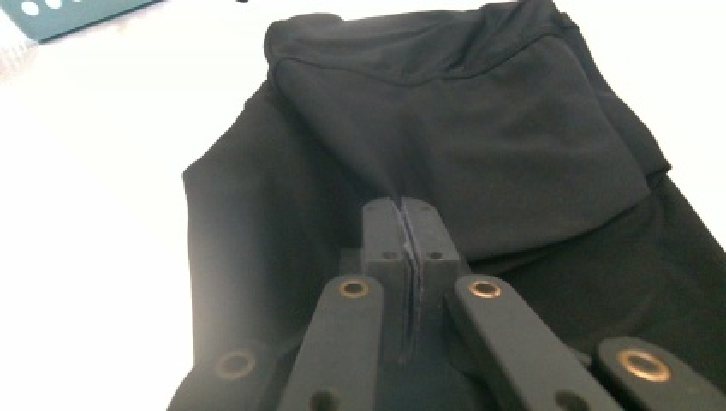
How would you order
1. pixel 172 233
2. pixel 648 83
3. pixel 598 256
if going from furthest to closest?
1. pixel 648 83
2. pixel 172 233
3. pixel 598 256

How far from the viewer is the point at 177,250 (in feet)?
0.553

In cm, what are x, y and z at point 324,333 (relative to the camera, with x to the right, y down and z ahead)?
(-0.6, 2.1, 6.1)

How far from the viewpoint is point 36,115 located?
232 mm

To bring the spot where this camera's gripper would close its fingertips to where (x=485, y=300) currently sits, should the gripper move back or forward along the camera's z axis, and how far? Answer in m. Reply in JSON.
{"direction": "back", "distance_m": 0.044}

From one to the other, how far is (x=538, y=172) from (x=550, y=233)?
0.034 metres

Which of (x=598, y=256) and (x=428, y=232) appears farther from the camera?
(x=598, y=256)

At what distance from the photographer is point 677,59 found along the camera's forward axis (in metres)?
0.220

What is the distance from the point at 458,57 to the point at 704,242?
15.1cm

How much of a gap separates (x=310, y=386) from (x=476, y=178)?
0.140 m

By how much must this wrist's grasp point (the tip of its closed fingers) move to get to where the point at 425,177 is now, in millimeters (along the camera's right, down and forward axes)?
(20, -19, 61)

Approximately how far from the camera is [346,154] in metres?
0.179

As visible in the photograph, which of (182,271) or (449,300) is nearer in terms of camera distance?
(449,300)

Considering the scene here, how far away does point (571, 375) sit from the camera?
0.166 feet

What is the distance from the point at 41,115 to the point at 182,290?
172 millimetres

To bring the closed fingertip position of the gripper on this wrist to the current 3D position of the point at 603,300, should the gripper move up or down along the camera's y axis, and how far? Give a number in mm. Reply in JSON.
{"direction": "down", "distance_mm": 26}

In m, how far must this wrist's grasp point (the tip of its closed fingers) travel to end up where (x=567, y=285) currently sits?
0.073

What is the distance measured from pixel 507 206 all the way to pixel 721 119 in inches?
5.25

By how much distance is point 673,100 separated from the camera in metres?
0.202

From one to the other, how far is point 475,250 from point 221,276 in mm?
100

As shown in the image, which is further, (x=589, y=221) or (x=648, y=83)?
(x=648, y=83)

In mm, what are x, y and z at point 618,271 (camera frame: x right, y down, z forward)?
(94, 24, 136)

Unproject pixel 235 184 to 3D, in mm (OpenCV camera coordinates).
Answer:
(-58, -10, 171)

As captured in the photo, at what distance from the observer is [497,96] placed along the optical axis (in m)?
0.199

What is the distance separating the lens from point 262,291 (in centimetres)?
14.0

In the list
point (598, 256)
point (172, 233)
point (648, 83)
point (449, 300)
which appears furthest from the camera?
point (648, 83)

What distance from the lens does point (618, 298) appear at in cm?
12.7
